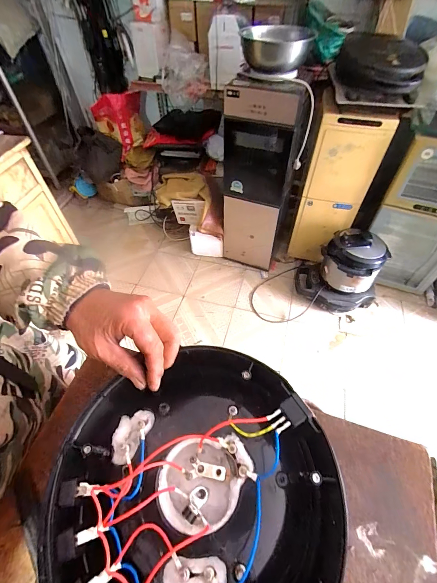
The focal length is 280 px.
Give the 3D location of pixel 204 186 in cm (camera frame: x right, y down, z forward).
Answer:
(-7.6, -56.3, 149.2)

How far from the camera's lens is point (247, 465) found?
27.8cm

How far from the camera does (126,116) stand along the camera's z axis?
1.547 m

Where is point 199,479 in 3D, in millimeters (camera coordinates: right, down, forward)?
(-20, 197, 292)

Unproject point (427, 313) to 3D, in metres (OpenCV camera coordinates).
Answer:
(1.153, 0.122, 1.542)

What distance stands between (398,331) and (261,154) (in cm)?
119.6

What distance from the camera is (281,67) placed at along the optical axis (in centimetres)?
92.6

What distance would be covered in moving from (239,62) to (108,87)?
0.913 metres

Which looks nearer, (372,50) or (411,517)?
(411,517)

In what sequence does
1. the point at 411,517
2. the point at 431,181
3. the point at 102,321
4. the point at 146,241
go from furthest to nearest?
1. the point at 146,241
2. the point at 431,181
3. the point at 411,517
4. the point at 102,321

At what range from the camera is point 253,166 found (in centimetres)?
124.1

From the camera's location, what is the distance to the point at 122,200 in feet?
6.354

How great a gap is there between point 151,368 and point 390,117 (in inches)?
49.44

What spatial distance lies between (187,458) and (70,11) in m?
1.938

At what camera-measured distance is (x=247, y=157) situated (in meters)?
1.219

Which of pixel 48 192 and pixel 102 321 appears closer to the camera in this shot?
pixel 102 321

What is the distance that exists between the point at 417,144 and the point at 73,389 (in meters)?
1.388

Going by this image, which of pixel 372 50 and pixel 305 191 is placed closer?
pixel 372 50

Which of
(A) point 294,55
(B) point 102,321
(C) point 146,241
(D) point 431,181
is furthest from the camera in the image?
(C) point 146,241

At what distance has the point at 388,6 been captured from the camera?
1.182 metres

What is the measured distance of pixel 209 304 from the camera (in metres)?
1.549

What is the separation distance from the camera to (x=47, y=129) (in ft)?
6.272

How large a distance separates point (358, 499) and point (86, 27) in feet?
6.673
